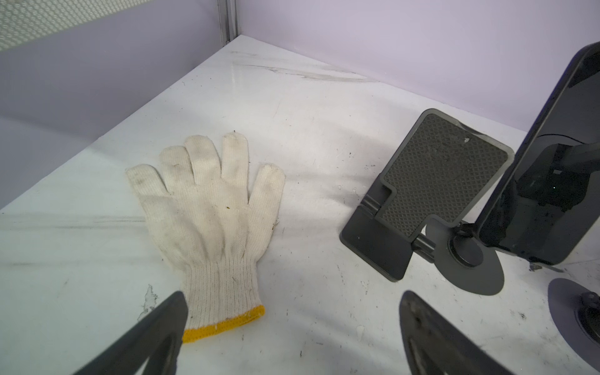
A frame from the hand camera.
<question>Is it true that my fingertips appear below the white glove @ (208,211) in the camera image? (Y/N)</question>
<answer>Y</answer>
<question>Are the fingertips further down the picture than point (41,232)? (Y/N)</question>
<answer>Y</answer>
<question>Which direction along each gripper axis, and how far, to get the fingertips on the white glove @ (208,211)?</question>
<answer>3.5 in to the left, then 1.2 in down, then 4.6 in forward</answer>
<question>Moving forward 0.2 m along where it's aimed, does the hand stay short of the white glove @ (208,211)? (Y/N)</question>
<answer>N</answer>
